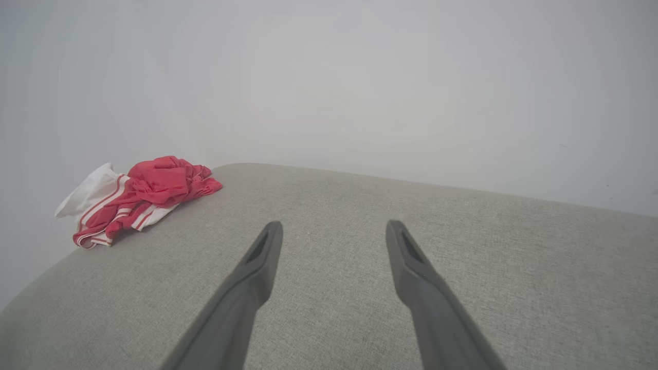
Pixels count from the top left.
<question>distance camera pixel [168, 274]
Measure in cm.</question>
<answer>31.6 cm</answer>
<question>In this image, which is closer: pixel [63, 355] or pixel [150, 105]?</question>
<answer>Pixel [63, 355]</answer>
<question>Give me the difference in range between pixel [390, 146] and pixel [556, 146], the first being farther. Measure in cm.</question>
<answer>14.0 cm</answer>
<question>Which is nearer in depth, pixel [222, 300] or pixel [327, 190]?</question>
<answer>Pixel [222, 300]</answer>
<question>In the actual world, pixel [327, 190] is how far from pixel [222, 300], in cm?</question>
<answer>35.7 cm</answer>
